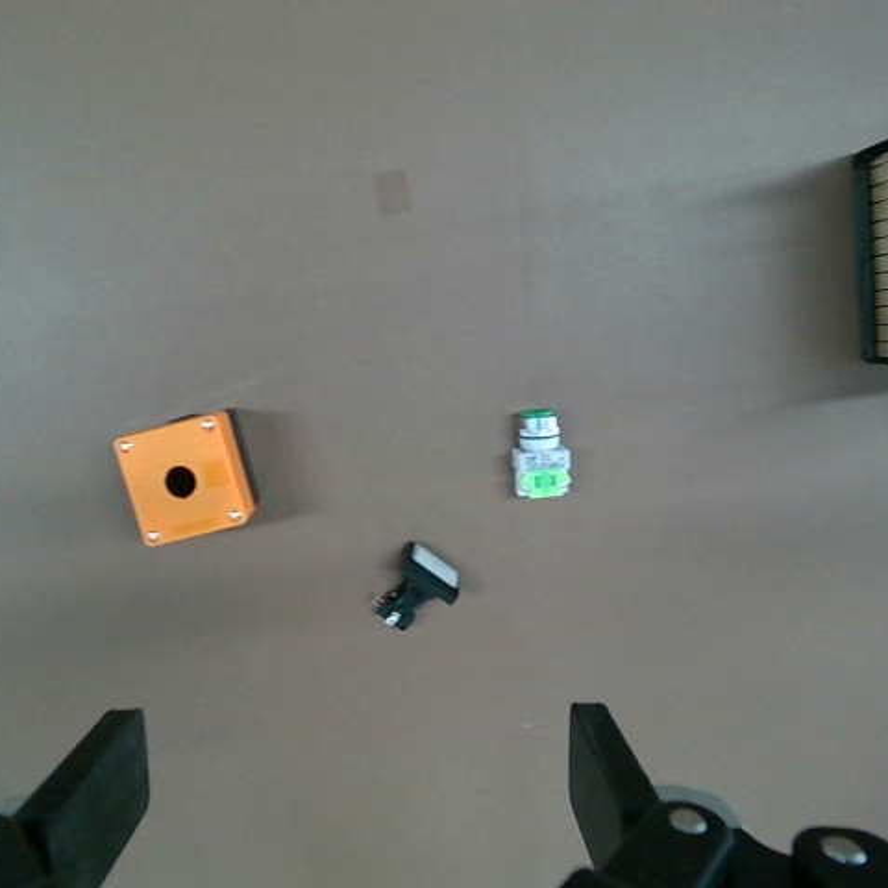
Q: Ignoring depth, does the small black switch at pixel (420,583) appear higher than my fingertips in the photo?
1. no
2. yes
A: 2
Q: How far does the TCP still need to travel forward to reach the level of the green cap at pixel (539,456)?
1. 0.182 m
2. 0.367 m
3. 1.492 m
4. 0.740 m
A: 2
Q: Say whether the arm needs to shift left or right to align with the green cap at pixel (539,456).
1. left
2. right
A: 2
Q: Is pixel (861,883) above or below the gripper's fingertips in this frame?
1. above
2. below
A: 2
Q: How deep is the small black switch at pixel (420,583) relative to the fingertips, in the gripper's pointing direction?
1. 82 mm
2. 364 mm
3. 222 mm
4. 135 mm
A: 2
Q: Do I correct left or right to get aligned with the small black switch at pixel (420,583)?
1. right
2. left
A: 1
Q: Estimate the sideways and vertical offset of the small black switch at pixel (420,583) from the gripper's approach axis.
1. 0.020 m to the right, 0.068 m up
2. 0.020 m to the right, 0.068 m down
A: 2
